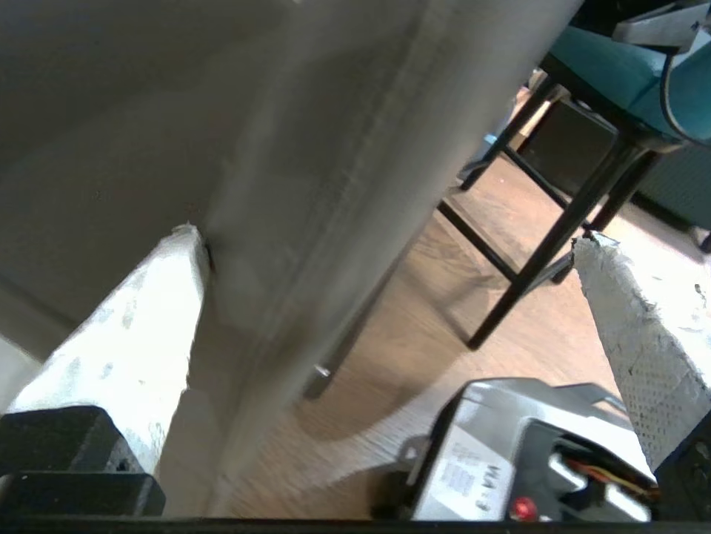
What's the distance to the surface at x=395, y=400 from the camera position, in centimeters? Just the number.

90.4

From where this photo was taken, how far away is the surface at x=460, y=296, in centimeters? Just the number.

115.1

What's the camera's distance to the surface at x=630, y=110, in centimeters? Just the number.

66.6

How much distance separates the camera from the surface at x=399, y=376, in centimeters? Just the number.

94.2

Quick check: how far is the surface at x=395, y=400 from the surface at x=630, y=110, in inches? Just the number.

23.9

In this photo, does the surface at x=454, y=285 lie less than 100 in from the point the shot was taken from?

Yes

